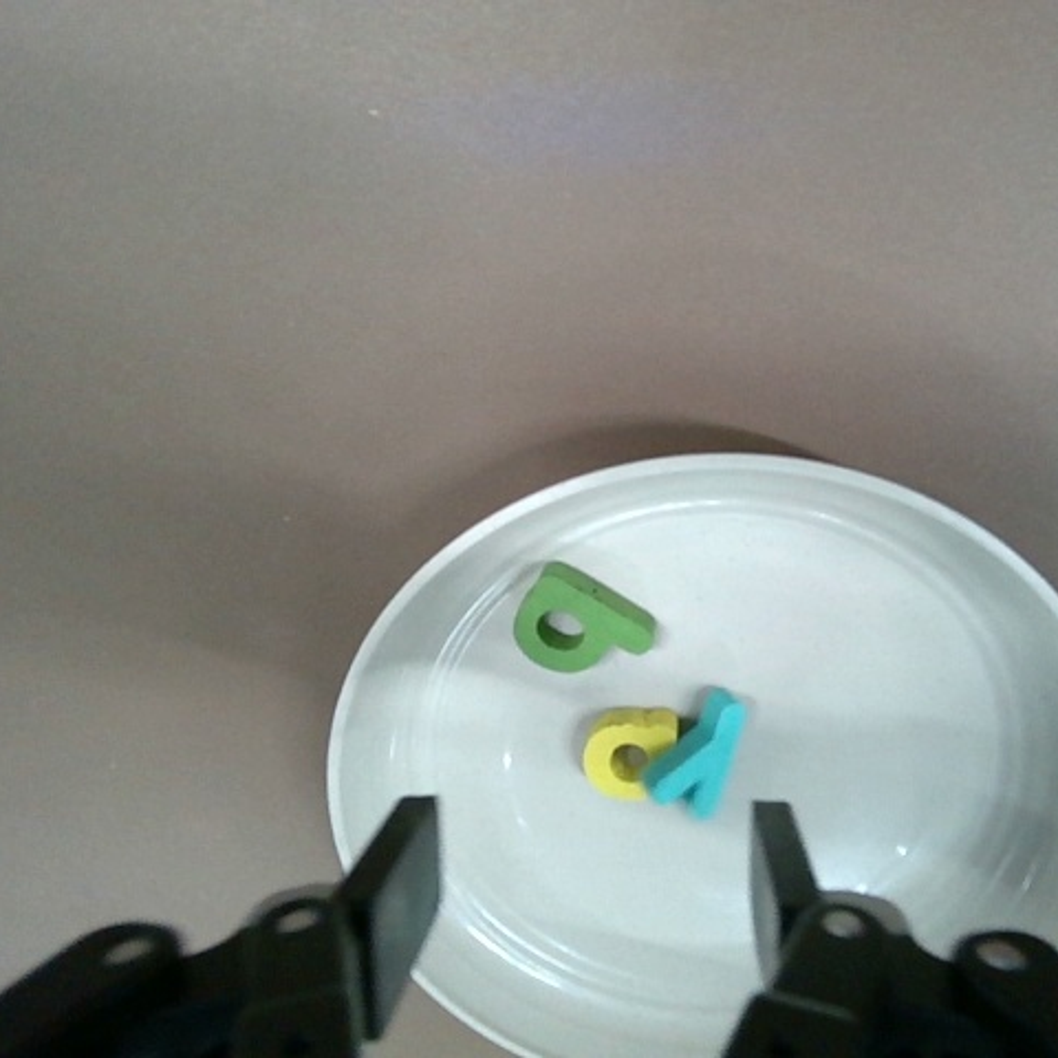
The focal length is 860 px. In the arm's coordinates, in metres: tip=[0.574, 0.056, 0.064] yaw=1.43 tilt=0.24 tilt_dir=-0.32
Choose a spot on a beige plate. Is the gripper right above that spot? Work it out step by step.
Beige plate: pixel (940, 660)
Spot straight below the gripper: (622, 677)
Gap right in the picture: about 0.081 m
Gap up in the picture: about 0.007 m
Picture right, in the arm's axes = (cos(yaw), sin(yaw)) = (cos(1.43), sin(1.43)) = (0.140, 0.990)
Picture up, in the arm's axes = (-sin(yaw), cos(yaw)) = (-0.990, 0.140)
Move = gap right * picture right + gap up * picture up = 0.081 * (0.140, 0.990) + 0.007 * (-0.990, 0.140) = (0.004, 0.081) m
Goal = tip + move = (0.574, 0.056) + (0.004, 0.081) = (0.578, 0.137) m
Length of the move = sqrt(0.004^2 + 0.081^2) = 0.081 m
Lined up (within 0.02 m)? 0.081 >= 0.02, so no
